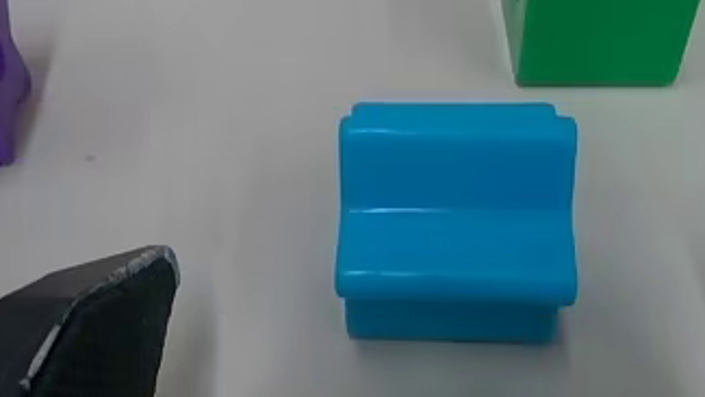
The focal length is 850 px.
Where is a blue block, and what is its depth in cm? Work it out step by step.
Location: (454, 248)
Edges: (456, 105), (456, 339)
Size in pixels = 339 - 105 = 234 px
Physical size ~ 3.2 cm
Distance = focal length * physical size / size in pixels = 850 * 3.2 / 234 = 11.6 cm
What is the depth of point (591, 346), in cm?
12.2
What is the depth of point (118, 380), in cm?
8.4
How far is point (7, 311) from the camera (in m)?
0.07
